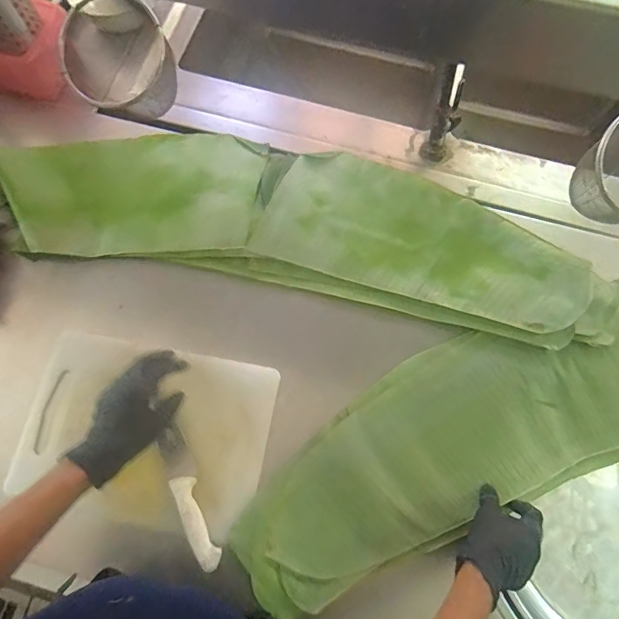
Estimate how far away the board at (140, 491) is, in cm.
60.3
